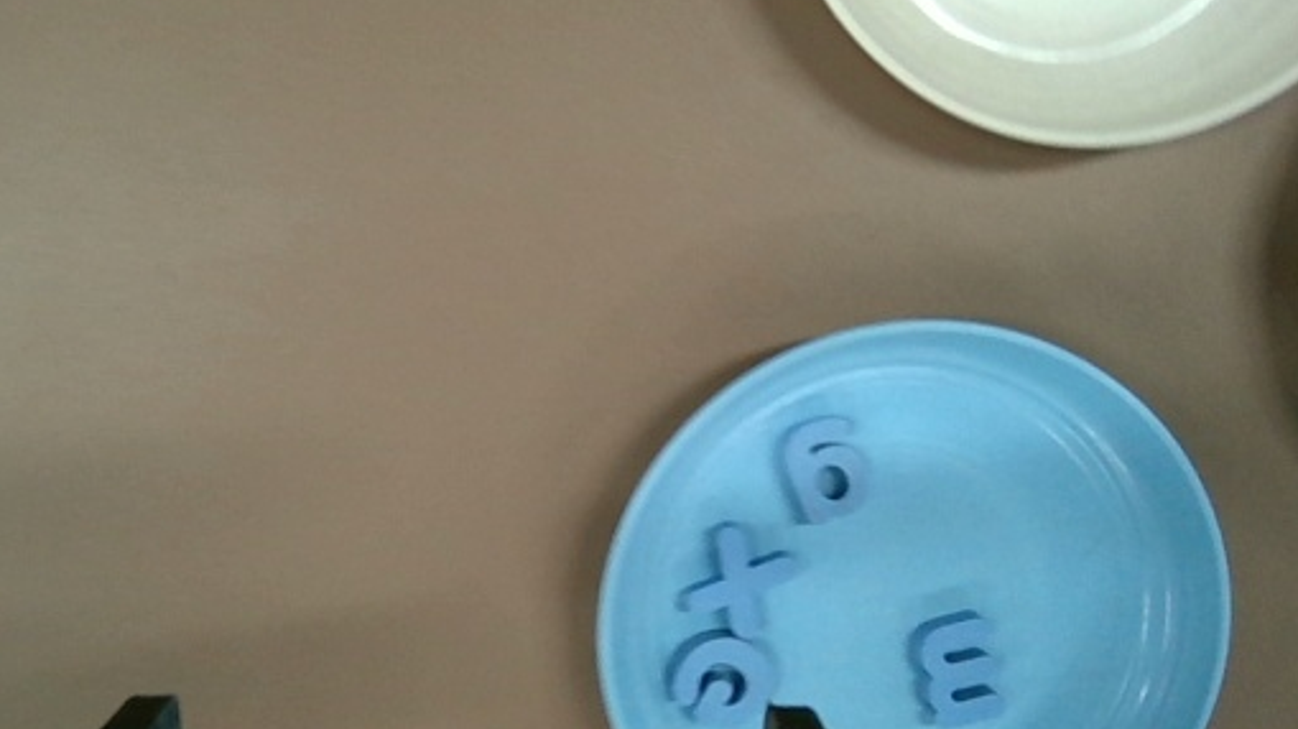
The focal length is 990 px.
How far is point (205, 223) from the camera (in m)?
0.323
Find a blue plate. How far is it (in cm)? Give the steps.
Position in the image: (926, 531)
Edge pixels: (600, 605), (1228, 611)
Apparent size = sqrt((1228 - 600)^2 + (611 - 605)^2) = 628 px
Actual size ≈ 19.5 cm
Distance from the camera = focal length * actual size / apparent size = 990 * 19.5 / 628 = 30.7 cm
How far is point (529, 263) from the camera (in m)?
0.323
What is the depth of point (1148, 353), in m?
0.323
